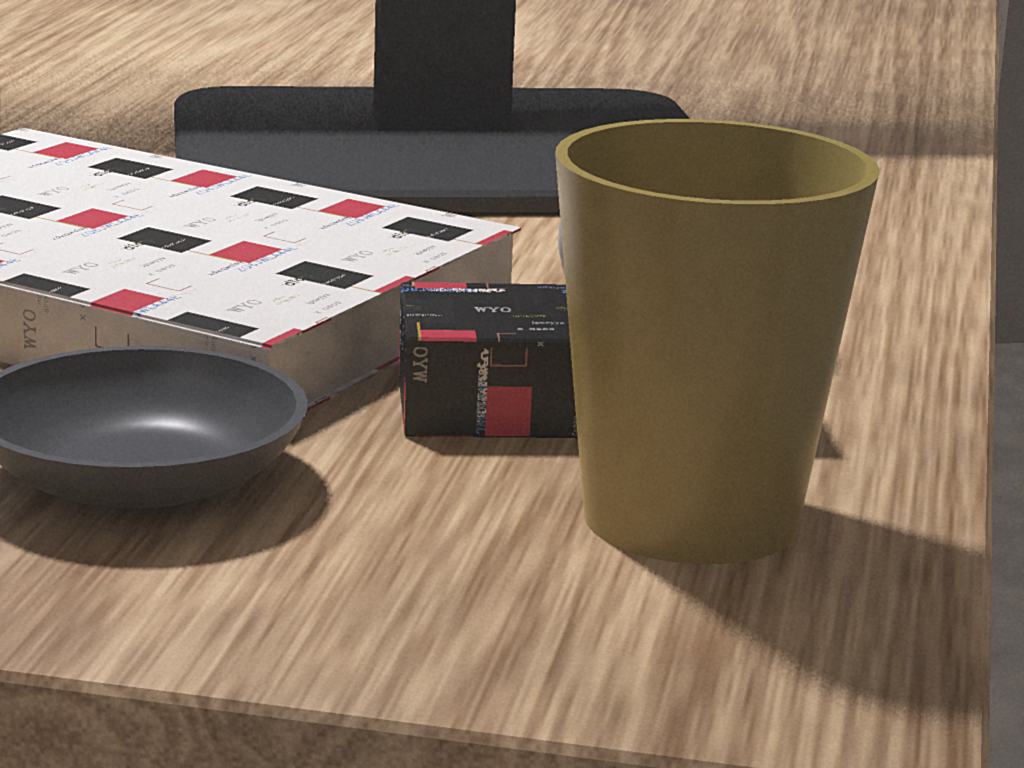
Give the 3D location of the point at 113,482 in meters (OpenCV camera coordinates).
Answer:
(-0.101, 0.025, 0.610)

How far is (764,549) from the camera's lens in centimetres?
62.4

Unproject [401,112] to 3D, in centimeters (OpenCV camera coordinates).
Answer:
(-4.5, -11.1, 98.3)

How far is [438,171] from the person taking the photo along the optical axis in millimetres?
929

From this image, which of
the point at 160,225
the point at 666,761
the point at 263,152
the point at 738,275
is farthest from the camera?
the point at 263,152

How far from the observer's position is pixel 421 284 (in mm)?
729

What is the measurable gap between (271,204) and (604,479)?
24.1 centimetres

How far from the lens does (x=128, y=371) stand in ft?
2.258

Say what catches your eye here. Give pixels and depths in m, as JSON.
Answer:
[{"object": "bowl", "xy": [144, 423], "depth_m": 0.682}]

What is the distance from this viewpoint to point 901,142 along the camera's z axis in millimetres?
1042

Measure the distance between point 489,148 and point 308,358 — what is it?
275 mm

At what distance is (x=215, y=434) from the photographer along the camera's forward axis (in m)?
0.676

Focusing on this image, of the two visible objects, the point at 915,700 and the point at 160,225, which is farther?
the point at 160,225

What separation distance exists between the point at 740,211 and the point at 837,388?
0.606ft

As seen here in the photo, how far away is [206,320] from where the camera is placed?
0.704 meters

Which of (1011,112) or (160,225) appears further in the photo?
(1011,112)

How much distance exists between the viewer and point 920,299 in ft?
2.739

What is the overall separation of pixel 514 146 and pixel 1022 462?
6.376 feet
